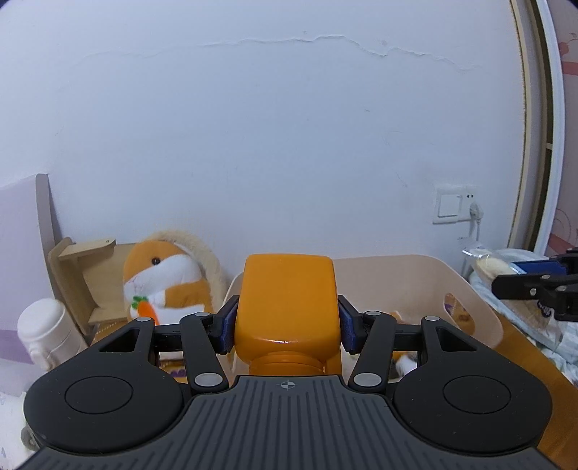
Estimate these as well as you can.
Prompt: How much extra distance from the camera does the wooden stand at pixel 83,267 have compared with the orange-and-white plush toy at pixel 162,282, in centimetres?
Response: approx. 8.5 cm

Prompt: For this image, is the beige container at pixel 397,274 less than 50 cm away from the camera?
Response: yes

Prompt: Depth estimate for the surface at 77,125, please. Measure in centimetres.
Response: approx. 33.0 cm

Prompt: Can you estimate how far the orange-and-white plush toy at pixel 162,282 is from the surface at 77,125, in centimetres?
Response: approx. 32.7 cm

